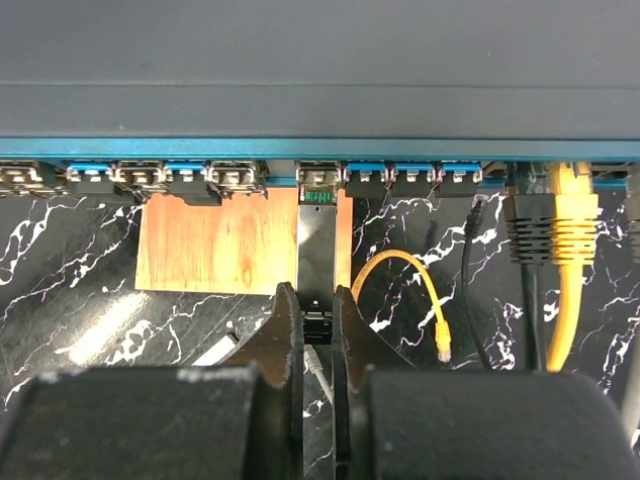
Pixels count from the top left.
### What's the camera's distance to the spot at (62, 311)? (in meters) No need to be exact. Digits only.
0.41

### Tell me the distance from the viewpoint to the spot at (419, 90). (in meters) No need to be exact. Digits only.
0.12

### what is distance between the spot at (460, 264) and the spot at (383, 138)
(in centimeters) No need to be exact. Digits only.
36

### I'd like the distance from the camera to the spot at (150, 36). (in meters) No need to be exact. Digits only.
0.12

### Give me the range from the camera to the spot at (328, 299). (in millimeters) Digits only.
138

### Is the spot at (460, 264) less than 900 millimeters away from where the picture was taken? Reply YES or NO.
YES

